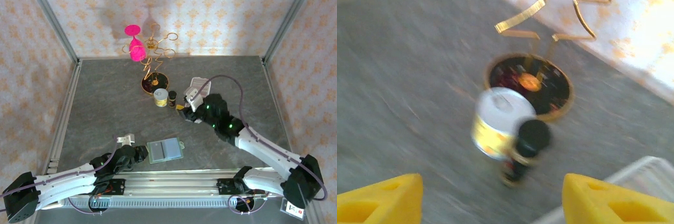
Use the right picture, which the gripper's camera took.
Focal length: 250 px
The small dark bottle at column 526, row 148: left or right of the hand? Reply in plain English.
That's right.

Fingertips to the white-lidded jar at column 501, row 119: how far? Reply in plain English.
Around 233 millimeters, I'd say.

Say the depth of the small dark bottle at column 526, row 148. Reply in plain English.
262 millimeters, roughly.

